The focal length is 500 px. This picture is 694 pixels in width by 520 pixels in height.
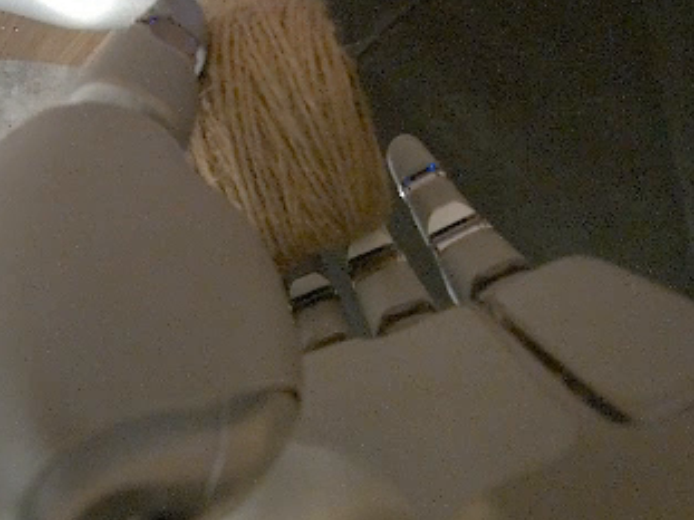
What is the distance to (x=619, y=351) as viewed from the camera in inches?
2.71

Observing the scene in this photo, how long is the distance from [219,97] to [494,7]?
38.7 centimetres

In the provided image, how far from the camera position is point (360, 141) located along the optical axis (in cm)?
12.2

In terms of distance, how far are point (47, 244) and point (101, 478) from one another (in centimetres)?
2.3

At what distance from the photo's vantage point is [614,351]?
0.069 meters

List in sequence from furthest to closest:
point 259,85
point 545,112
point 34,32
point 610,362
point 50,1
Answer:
1. point 34,32
2. point 545,112
3. point 50,1
4. point 259,85
5. point 610,362

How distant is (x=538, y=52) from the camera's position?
410mm

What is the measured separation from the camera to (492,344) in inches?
2.80

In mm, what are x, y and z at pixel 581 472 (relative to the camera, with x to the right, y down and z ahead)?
(23, 20, 58)

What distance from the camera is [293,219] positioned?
0.119 meters

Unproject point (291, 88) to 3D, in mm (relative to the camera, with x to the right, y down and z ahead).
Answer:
(-14, -38, 116)

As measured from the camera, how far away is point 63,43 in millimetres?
669

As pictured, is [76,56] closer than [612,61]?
No

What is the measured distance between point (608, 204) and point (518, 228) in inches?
2.83

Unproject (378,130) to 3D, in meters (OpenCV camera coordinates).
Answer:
(0.031, -0.133, 0.556)

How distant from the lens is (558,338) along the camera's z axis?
7.2 cm

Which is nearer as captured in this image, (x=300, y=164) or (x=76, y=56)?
(x=300, y=164)

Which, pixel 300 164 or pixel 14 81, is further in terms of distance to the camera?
pixel 14 81

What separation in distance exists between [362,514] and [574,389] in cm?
3.0

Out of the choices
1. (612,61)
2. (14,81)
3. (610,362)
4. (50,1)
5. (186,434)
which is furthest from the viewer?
(14,81)

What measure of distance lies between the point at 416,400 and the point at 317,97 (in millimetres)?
76

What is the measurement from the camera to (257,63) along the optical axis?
0.115 meters

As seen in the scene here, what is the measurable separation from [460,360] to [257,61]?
8.1cm
